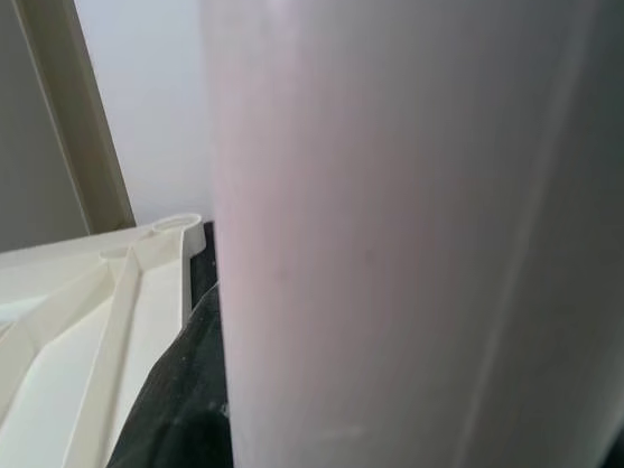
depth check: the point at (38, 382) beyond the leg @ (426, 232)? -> yes
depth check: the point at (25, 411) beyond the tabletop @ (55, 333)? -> no
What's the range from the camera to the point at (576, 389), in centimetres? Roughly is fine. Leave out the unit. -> 6
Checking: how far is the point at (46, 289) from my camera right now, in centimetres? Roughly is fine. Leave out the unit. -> 40
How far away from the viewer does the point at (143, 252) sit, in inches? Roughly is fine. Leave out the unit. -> 17
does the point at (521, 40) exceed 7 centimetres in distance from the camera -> no
